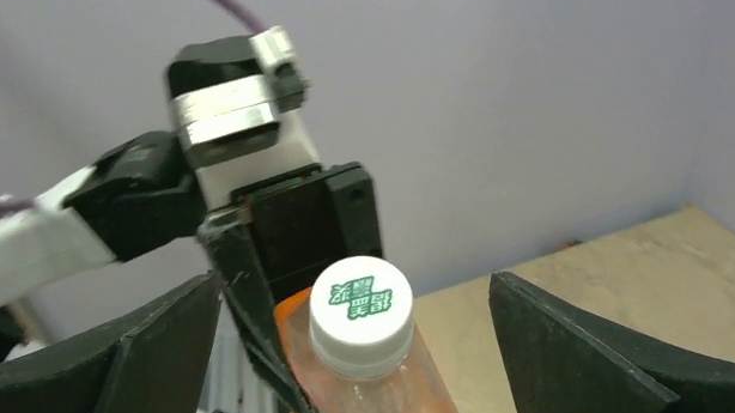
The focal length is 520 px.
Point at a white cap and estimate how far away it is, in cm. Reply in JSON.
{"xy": [362, 293], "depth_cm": 15.2}
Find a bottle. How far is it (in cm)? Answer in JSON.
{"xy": [358, 356], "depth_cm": 14.5}
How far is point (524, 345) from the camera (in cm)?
11.5
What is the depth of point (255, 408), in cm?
66.2
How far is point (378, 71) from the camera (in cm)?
68.9
